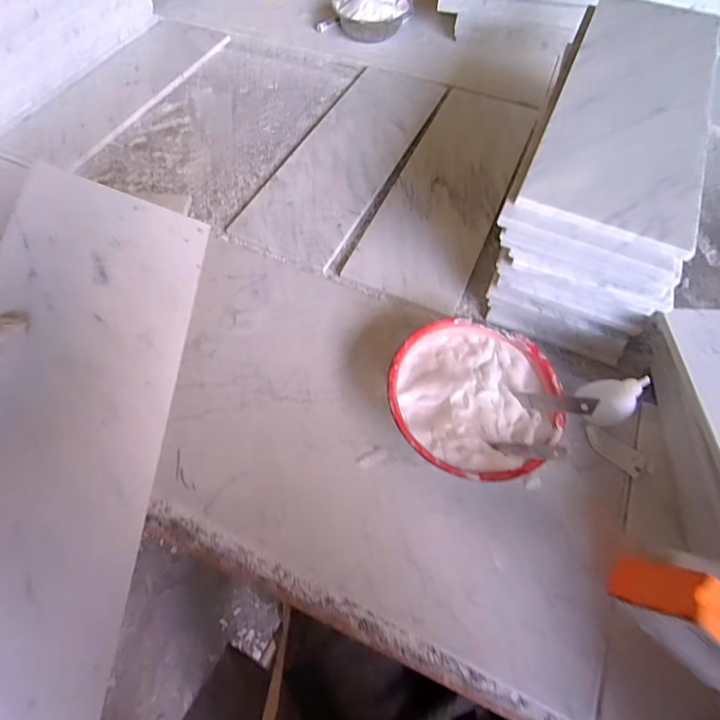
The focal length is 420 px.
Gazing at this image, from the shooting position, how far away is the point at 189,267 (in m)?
0.402

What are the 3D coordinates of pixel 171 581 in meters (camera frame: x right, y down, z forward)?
(-0.476, 0.555, 1.067)

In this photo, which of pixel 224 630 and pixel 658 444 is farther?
pixel 224 630

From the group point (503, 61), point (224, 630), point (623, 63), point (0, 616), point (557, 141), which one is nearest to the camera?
point (0, 616)

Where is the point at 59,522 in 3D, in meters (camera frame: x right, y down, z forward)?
(-0.227, 0.122, 0.314)

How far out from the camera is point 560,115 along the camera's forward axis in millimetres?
453

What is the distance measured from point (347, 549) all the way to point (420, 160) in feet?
1.831

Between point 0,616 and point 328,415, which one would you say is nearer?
point 0,616

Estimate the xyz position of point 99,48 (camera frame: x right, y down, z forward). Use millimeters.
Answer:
(-501, -599, 769)

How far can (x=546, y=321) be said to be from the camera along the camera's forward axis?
0.494 m

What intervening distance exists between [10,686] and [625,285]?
588 millimetres

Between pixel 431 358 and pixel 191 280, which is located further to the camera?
pixel 431 358

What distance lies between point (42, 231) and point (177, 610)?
1.030 m

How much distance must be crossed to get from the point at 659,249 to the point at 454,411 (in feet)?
0.744

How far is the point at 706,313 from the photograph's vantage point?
0.429 meters

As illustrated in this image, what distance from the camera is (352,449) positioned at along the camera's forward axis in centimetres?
44.0

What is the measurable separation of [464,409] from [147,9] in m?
1.024

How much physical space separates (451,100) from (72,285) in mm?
688

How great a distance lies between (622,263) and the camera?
388 mm

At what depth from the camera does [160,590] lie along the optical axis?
1059 millimetres

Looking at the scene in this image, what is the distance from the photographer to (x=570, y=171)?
412 mm

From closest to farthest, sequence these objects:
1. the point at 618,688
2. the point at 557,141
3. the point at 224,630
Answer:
the point at 618,688, the point at 557,141, the point at 224,630

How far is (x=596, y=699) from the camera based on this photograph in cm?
36.4
